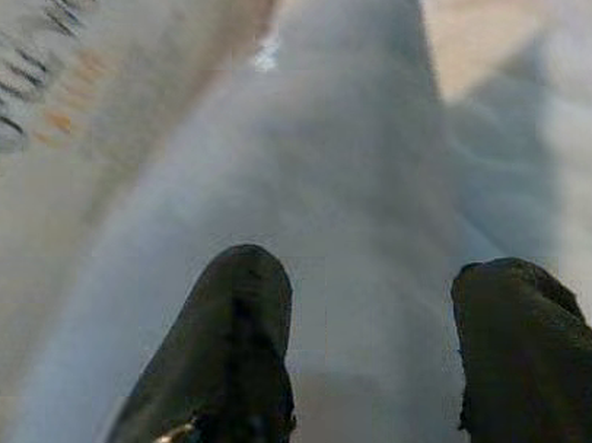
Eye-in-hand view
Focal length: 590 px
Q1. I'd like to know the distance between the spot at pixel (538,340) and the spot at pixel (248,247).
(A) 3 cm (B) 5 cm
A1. (B) 5 cm

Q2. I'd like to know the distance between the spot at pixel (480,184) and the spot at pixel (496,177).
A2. 1 cm

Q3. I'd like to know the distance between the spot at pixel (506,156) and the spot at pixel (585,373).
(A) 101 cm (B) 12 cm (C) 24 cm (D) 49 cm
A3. (C) 24 cm

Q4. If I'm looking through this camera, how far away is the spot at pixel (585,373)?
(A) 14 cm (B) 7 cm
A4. (B) 7 cm

